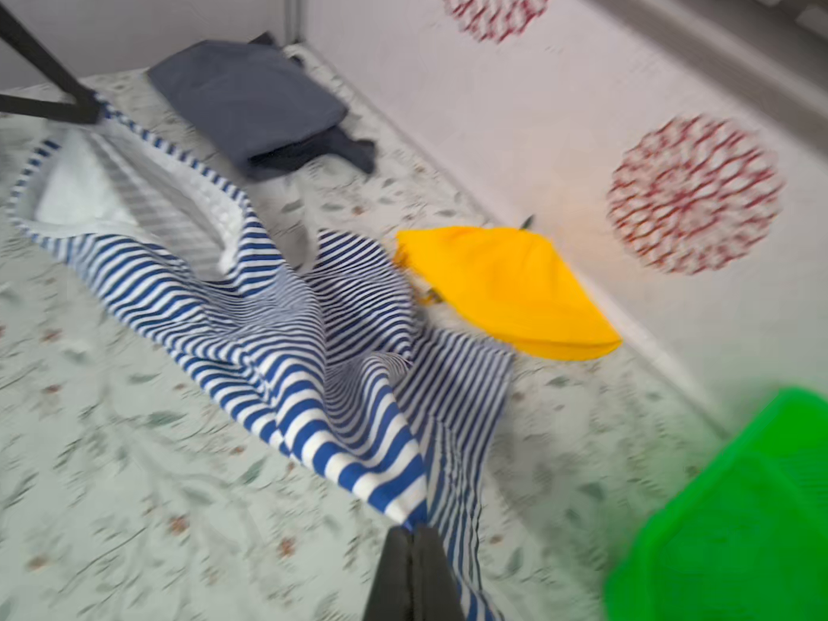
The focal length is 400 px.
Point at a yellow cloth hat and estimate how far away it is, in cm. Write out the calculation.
Pixel: (499, 272)
Endpoints: (432, 229), (612, 349)
Span in the image = sqrt((612 - 432)**2 + (349 - 229)**2) = 216 px
Actual span ~ 28.7 cm
Depth = focal length * actual span / span in the image = 400 * 28.7 / 216 = 53.1 cm
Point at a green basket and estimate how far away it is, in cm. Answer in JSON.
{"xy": [799, 574], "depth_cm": 42.9}
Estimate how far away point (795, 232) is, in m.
0.41
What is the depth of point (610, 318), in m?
0.59
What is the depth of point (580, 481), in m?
0.43
